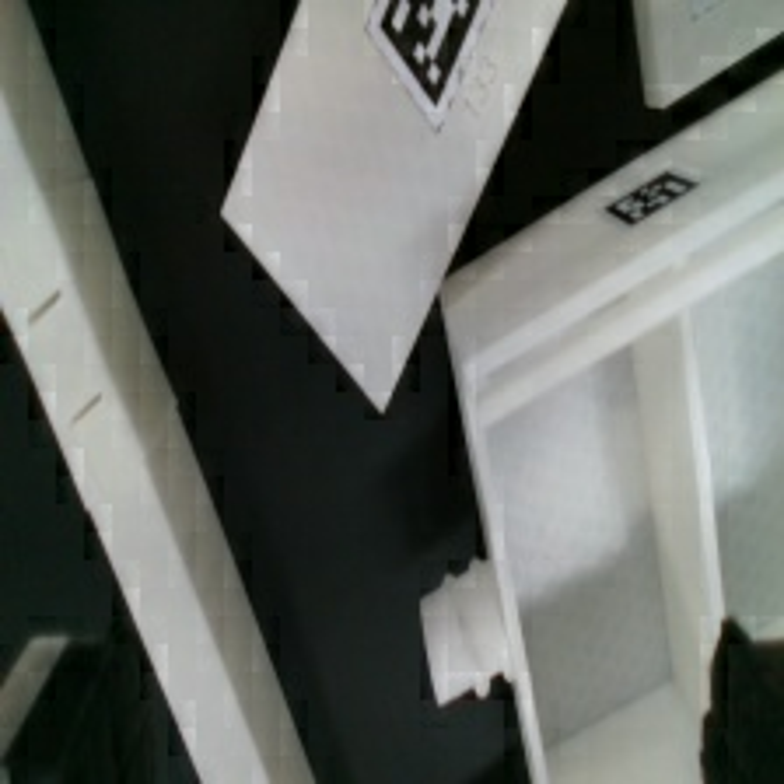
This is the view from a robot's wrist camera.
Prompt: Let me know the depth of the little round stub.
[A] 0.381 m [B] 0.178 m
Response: [B]

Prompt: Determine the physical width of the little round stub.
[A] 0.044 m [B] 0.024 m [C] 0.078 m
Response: [B]

